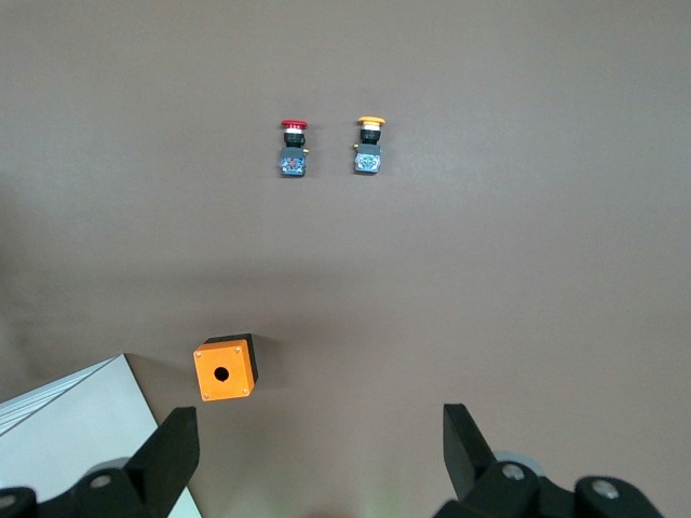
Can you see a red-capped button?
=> yes
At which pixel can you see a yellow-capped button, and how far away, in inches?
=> (369, 146), 23.5 in
